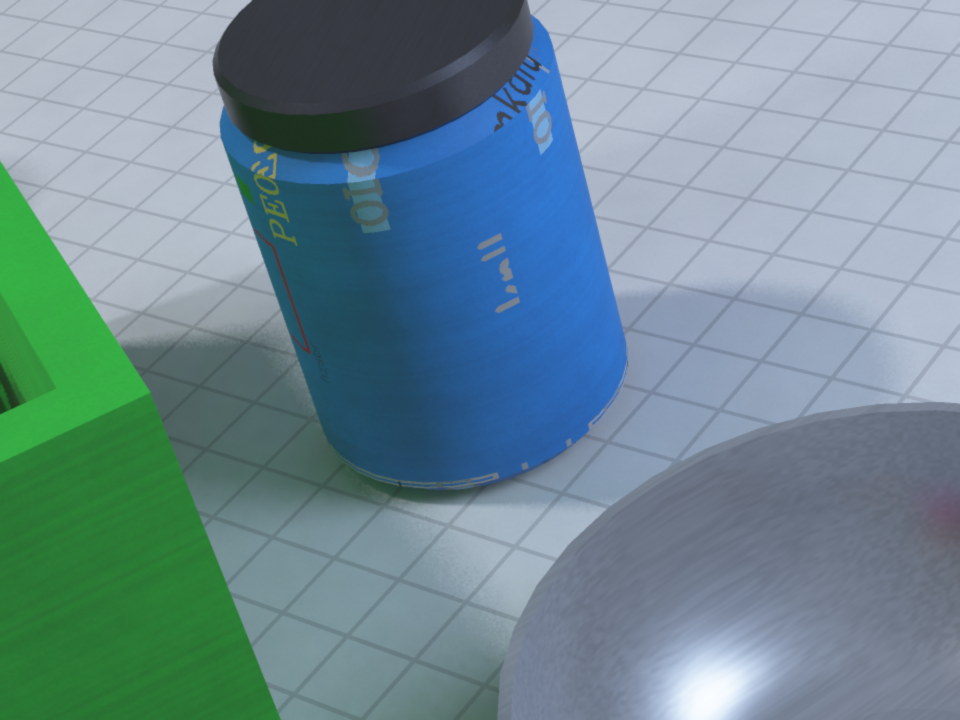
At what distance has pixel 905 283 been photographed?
690 mm

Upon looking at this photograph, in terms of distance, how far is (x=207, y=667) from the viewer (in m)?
0.469

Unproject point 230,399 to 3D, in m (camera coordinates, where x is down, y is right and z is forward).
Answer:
(0.012, -0.074, 0.722)

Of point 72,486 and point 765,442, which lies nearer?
point 72,486

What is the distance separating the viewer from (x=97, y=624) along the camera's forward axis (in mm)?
453

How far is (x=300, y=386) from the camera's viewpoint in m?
0.719

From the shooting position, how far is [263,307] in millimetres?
756

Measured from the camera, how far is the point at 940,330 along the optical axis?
0.670 meters

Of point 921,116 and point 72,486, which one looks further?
point 921,116

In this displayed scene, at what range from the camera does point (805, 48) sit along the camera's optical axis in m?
0.802

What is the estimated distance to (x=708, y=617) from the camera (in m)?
0.570

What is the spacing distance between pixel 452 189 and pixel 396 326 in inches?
1.68

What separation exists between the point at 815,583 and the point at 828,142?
8.64 inches

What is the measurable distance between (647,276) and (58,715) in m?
0.306

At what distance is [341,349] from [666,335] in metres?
0.108

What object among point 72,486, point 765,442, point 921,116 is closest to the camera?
point 72,486

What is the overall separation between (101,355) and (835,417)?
0.193 meters

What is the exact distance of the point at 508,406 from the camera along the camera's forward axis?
642mm

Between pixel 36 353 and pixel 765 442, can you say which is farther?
pixel 765 442

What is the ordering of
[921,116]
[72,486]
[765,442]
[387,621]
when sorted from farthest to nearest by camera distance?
[921,116], [387,621], [765,442], [72,486]

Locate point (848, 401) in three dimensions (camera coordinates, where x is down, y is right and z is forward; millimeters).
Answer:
(11, 99, 655)

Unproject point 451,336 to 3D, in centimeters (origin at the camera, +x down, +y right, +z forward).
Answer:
(-0.6, -0.7, 62.6)

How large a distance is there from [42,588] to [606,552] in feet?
0.512
